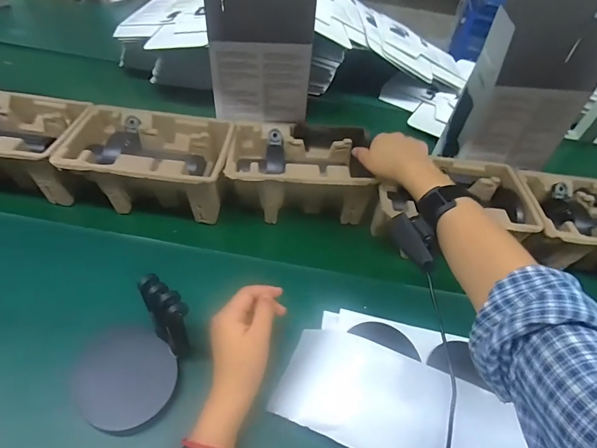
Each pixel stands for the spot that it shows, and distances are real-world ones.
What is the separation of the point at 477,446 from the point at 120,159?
55.2 centimetres

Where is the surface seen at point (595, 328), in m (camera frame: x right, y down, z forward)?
(0.217, 0.076, 0.261)

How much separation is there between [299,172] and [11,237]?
42.0 centimetres

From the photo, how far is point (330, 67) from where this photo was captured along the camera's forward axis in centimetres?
83.3

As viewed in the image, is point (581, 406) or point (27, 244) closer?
point (581, 406)

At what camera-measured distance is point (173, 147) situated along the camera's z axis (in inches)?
22.69

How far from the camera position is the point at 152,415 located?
37.7 centimetres

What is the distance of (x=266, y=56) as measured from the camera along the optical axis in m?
0.532

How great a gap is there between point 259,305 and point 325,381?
11.2cm

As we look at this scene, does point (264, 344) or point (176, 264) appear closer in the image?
point (264, 344)

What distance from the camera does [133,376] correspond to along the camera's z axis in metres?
0.400

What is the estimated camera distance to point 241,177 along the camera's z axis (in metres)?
0.502

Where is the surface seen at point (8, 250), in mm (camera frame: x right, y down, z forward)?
(-400, 36, 498)

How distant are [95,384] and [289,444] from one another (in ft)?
0.747

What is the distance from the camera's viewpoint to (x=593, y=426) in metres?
0.221

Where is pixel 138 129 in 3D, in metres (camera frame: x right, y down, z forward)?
(-0.246, -0.146, 0.554)

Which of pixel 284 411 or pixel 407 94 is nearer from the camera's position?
pixel 284 411

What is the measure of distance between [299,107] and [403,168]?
23.5cm

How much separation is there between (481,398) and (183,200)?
481mm

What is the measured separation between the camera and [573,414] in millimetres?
231

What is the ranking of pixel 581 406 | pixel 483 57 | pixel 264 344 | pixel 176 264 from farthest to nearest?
pixel 483 57
pixel 176 264
pixel 264 344
pixel 581 406

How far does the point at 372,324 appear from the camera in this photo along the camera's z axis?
16.92 inches

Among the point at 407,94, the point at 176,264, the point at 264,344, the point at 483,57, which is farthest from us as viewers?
the point at 407,94
